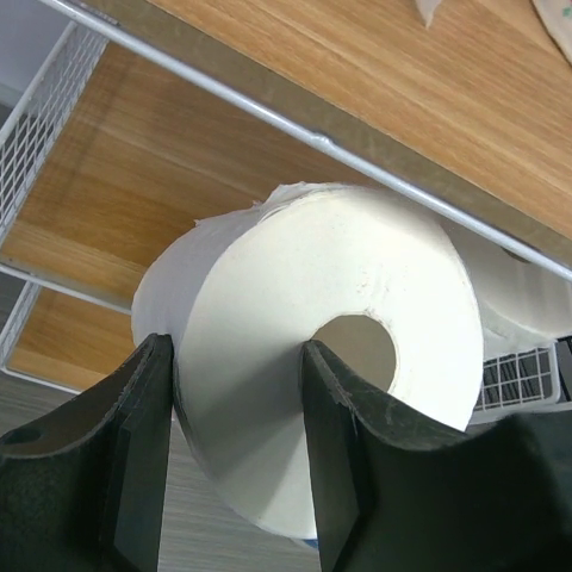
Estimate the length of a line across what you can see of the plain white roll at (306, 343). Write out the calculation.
True size ≈ 10.3 cm
Endpoints: (185, 433), (448, 239)
Size in pixels = √((448 − 185)² + (433 − 239)²) = 327 px
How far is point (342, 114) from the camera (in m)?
0.11
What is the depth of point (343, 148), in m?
0.12
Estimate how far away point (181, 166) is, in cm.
28.9
